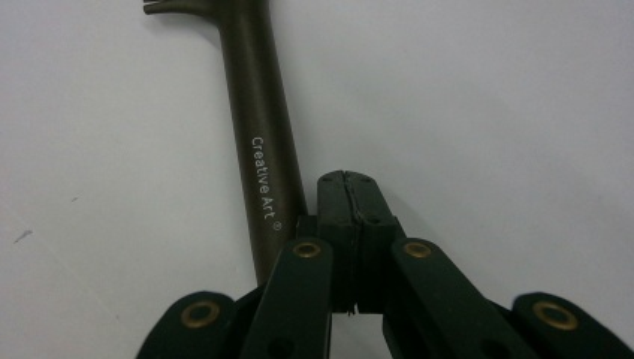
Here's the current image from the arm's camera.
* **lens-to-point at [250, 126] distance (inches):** 4.1
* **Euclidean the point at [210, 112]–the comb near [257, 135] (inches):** 1.1
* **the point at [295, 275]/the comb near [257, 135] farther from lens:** comb near [257, 135]
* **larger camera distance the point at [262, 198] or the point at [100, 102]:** point at [100, 102]
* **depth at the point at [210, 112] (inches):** 4.7
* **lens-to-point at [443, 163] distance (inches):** 4.8
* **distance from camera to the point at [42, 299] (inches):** 4.1
